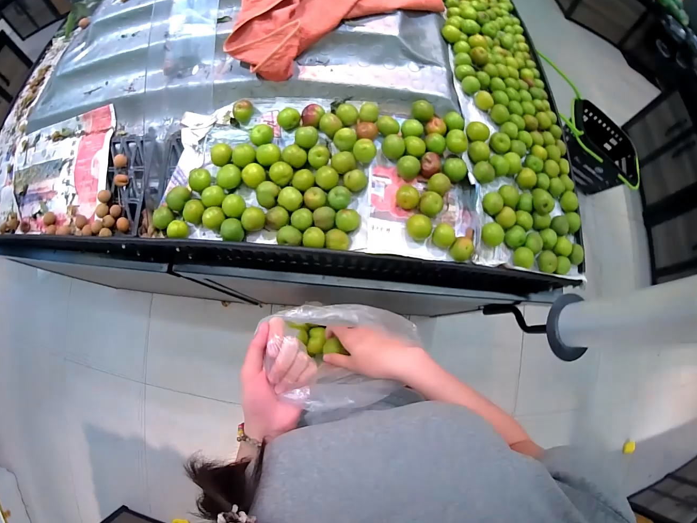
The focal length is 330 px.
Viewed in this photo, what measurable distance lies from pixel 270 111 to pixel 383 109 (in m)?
0.193

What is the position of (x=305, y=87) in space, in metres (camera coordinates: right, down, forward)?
(-0.069, -0.296, 0.497)

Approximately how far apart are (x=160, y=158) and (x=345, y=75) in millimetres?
360

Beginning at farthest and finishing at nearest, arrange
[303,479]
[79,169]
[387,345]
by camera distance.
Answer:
1. [79,169]
2. [387,345]
3. [303,479]

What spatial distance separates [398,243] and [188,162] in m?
0.372

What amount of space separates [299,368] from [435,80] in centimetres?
51.4

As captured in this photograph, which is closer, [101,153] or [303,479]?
[303,479]

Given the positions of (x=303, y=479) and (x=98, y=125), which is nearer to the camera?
(x=303, y=479)

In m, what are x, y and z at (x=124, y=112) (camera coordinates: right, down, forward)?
(-0.451, -0.314, 0.507)

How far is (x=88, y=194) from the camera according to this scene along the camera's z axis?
487mm

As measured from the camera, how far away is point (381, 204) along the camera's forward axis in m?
0.493

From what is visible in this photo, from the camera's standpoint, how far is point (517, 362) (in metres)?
1.372

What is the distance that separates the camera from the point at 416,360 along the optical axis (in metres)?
0.375

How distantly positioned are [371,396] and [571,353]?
15.00 inches

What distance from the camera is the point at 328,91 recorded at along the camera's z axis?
0.502 m

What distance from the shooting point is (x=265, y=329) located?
299 mm

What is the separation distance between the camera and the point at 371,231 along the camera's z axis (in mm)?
480

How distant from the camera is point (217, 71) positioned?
0.481 m

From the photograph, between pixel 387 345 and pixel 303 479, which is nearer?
pixel 303 479

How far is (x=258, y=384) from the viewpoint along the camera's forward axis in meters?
0.287

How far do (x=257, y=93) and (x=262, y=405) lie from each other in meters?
0.485

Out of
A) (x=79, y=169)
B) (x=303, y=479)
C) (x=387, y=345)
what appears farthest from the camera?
(x=79, y=169)

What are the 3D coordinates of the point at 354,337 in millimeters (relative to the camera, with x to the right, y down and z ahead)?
(8, 98, 418)
